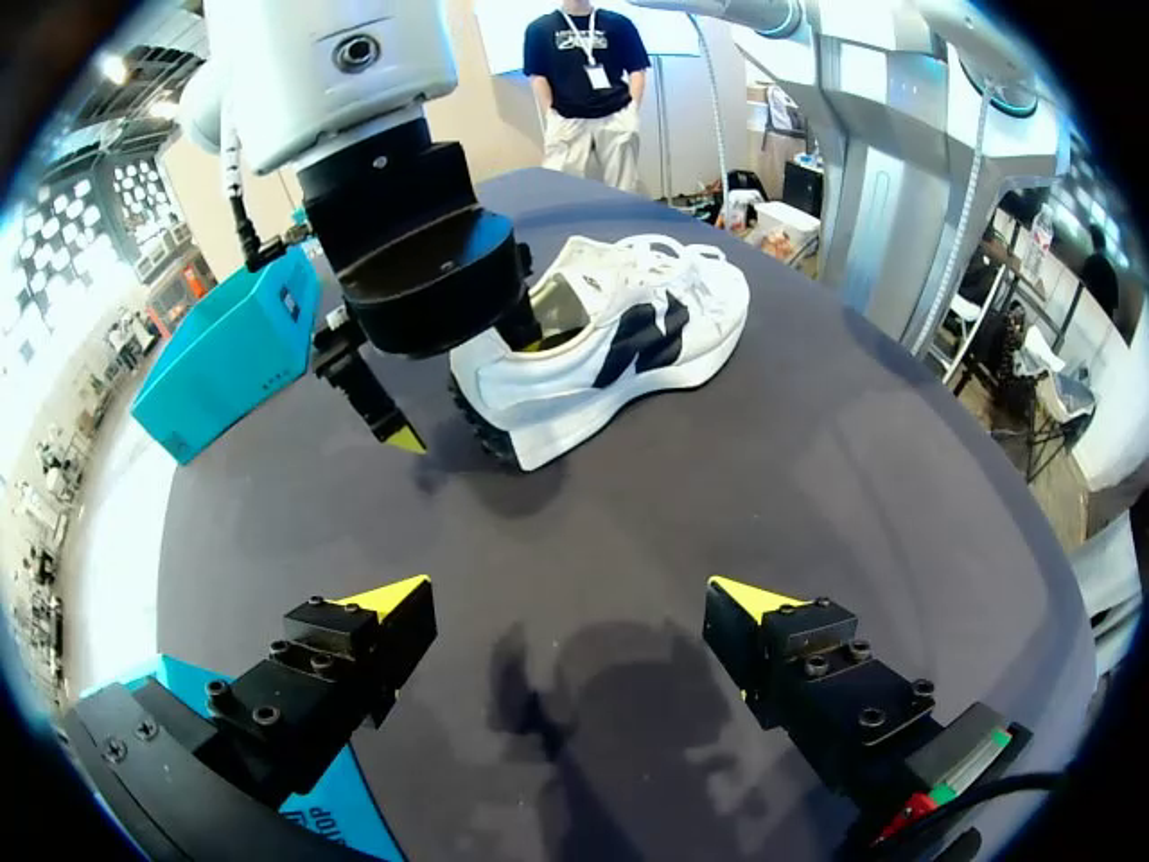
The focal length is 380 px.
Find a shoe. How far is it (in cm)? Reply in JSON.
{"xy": [640, 315], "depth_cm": 24.7}
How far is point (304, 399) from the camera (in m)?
0.384
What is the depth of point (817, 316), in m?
0.350
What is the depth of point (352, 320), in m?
0.164
